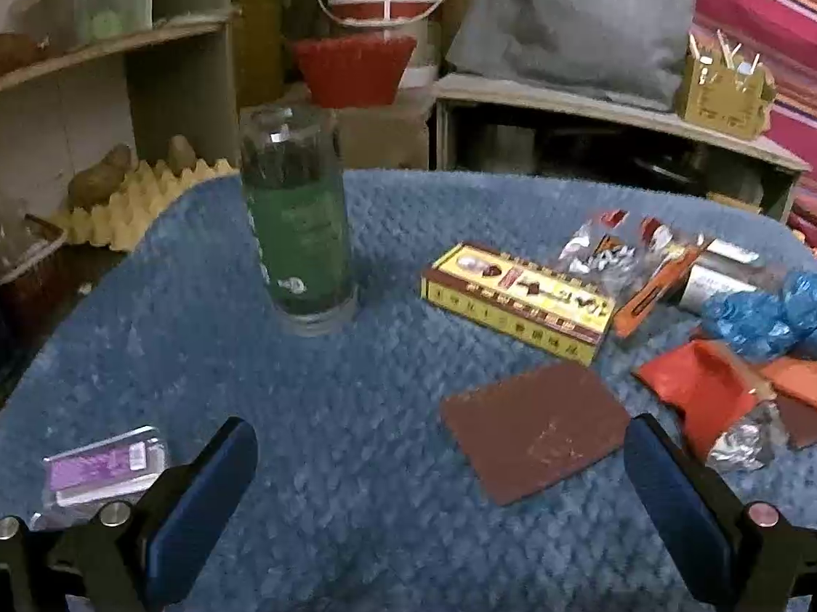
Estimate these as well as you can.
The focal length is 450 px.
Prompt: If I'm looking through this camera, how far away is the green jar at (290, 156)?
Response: 0.208m

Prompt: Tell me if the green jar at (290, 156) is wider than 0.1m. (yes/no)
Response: No

